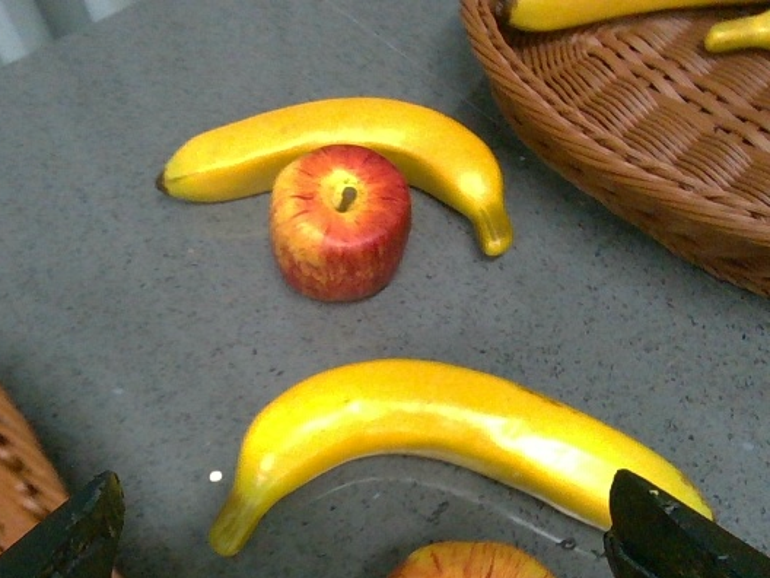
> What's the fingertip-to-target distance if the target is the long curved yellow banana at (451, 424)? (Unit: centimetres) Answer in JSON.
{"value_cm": 13.2}
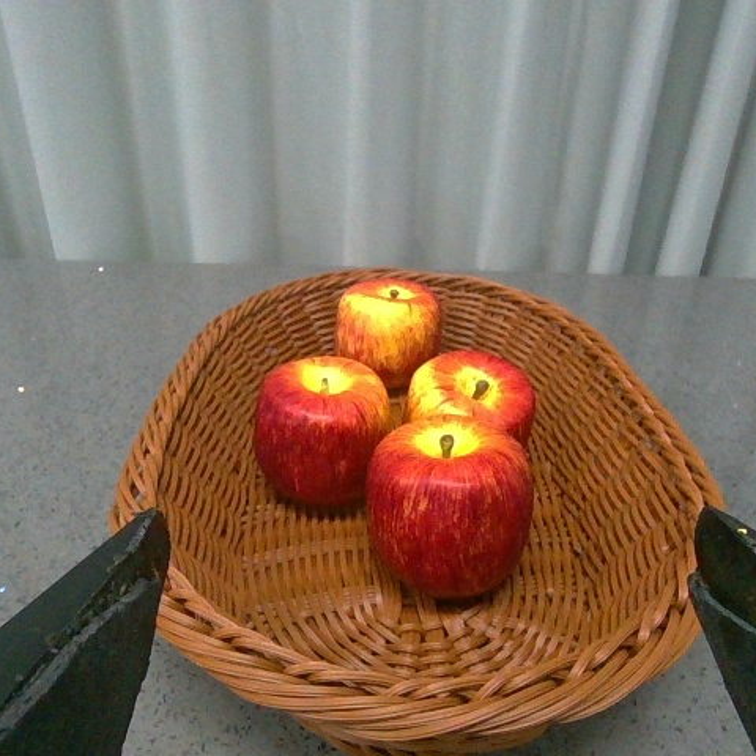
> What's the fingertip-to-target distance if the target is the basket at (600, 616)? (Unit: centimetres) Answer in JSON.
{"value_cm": 18.2}
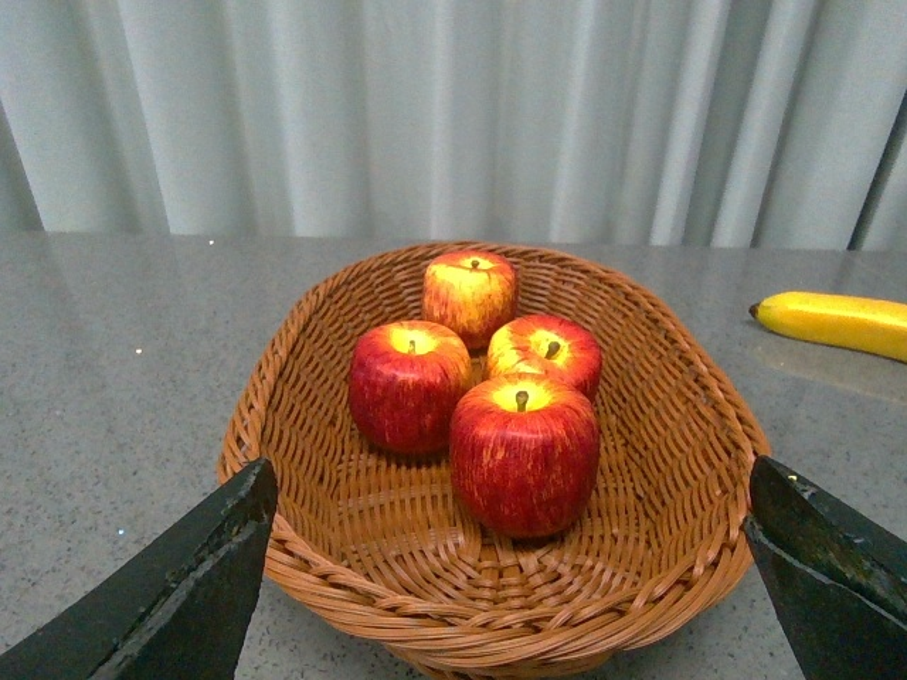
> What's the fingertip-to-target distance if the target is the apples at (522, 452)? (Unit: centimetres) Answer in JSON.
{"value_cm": 13.0}
